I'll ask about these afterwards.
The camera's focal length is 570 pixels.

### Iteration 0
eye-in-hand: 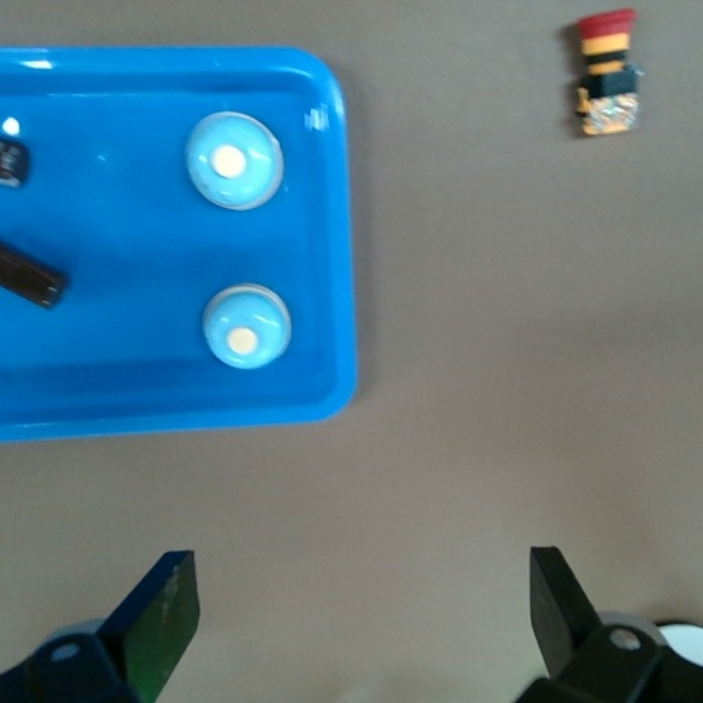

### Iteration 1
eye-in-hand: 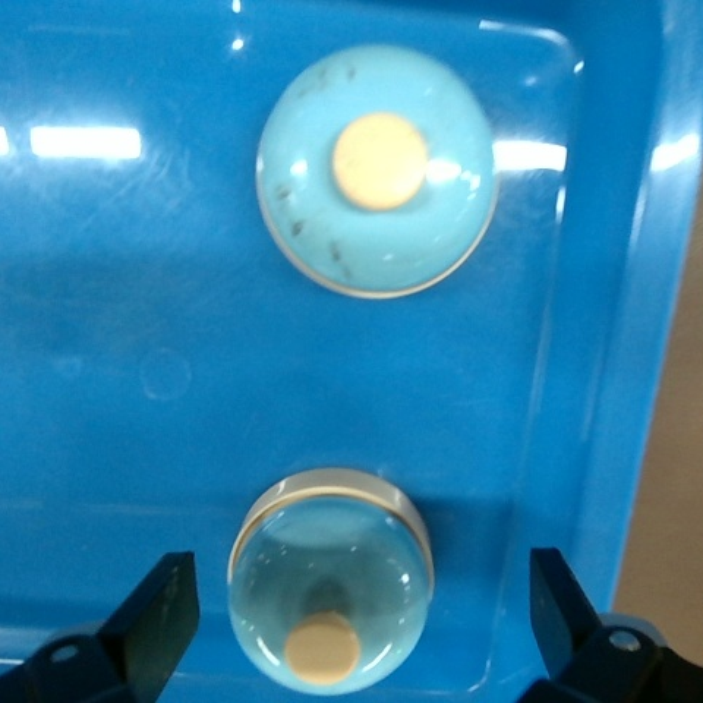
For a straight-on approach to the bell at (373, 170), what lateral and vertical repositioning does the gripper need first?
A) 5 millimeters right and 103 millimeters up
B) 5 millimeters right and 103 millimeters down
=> A)
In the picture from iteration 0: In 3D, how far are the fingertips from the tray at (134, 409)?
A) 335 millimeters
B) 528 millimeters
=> A)
